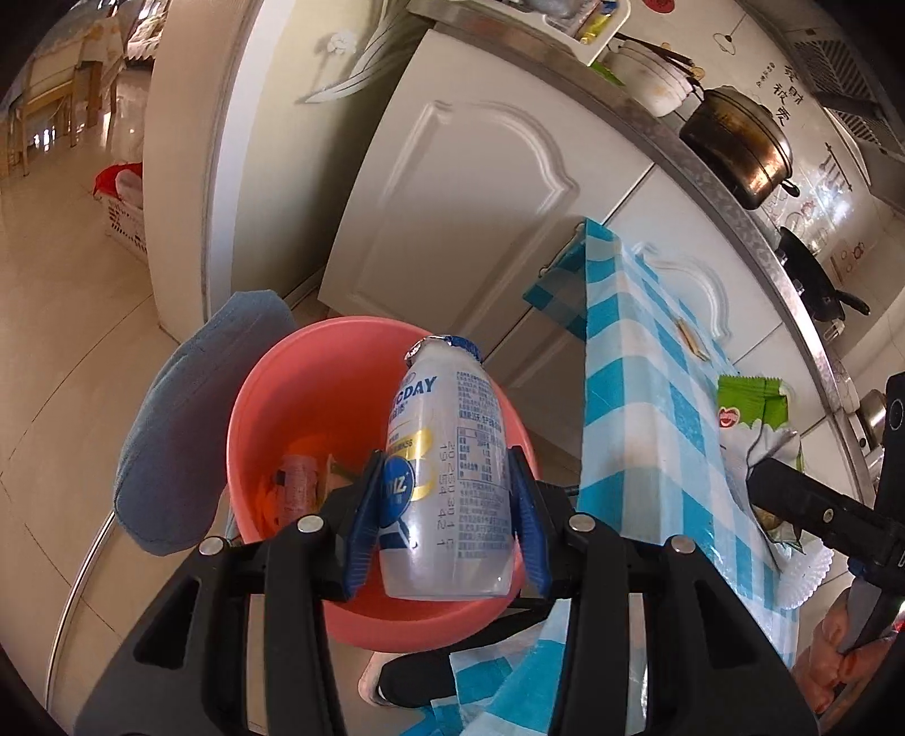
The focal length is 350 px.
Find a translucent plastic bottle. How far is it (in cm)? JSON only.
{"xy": [444, 540], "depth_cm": 8.3}
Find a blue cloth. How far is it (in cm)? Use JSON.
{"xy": [171, 474], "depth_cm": 17.2}
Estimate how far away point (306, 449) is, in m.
0.321
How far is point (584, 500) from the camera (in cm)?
21.1
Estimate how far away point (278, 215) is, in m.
0.538
